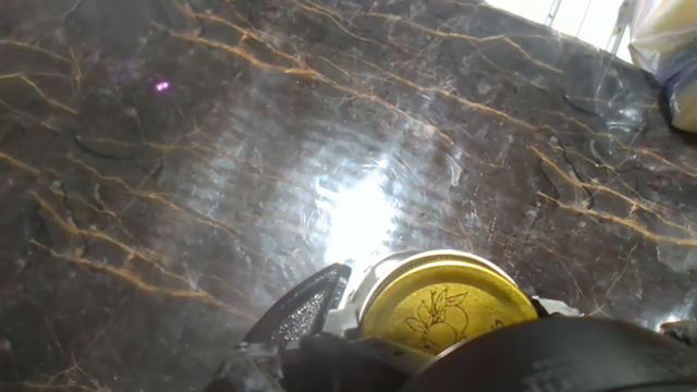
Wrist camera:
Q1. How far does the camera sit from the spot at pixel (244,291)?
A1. It's about 283 mm away.

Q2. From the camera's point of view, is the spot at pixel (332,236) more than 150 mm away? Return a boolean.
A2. true

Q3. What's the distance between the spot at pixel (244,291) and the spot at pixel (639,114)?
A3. Straight line: 263 mm.

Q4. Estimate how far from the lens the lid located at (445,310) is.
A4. About 176 mm.

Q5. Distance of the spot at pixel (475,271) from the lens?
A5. The spot at pixel (475,271) sits about 177 mm away.

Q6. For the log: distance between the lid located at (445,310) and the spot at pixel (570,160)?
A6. Just about 171 mm.

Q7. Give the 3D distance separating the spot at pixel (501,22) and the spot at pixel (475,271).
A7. 200 mm or so.

